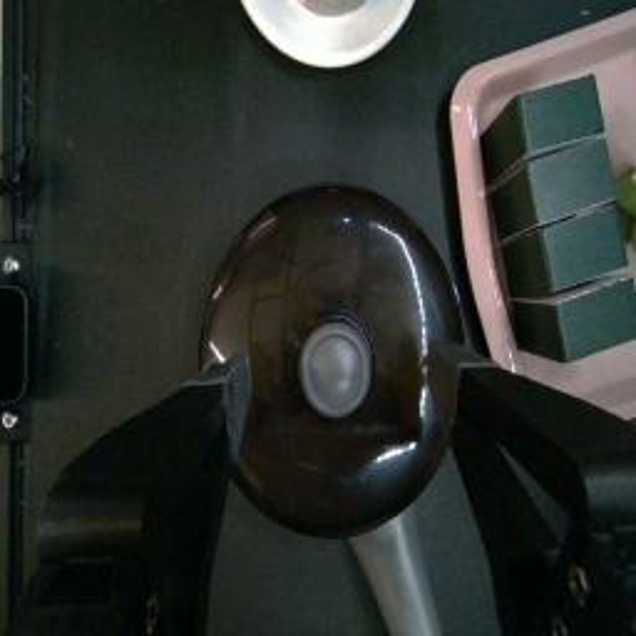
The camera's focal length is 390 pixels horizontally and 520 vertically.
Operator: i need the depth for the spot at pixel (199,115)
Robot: About 21.0 cm from the camera.
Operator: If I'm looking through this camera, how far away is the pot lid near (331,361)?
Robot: About 13.4 cm.
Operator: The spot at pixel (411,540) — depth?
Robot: Its depth is about 18.5 cm.
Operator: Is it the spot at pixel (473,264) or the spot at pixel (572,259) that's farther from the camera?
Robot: It would be the spot at pixel (473,264).
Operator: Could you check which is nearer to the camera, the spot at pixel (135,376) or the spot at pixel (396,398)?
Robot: The spot at pixel (396,398), by the look of it.
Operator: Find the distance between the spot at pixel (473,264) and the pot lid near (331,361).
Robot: ~10.4 cm
